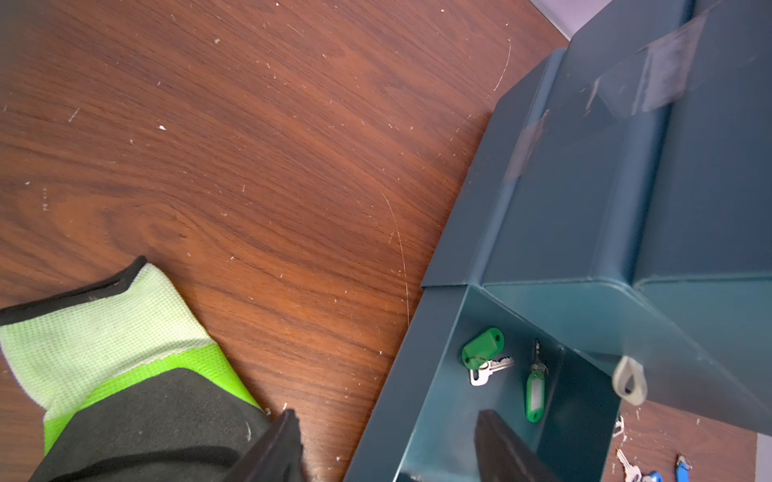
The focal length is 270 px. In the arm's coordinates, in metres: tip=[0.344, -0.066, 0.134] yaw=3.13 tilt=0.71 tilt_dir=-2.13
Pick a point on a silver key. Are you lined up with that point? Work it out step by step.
Silver key: pixel (491, 365)
Going straight down, the gripper lands at: (321, 353)
Error right in the picture ≈ 0.154 m
Error up in the picture ≈ -0.019 m
Picture right, in the arm's axes = (cos(yaw), sin(yaw)) = (cos(3.13), sin(3.13)) = (-1.000, 0.012)
Picture up, in the arm's axes = (-sin(yaw), cos(yaw)) = (-0.012, -1.000)
Move = error right · picture right + error up · picture up = 0.154 · (-1.000, 0.012) + (-0.019) · (-0.012, -1.000) = (-0.154, 0.021) m
Target = tip + move = (0.344, -0.066) + (-0.154, 0.021) = (0.190, -0.045) m
Length of the move = √((-0.154)² + 0.021²) = 0.155 m
Lined up (within 0.02 m)? 0.155 ≥ 0.02, so no
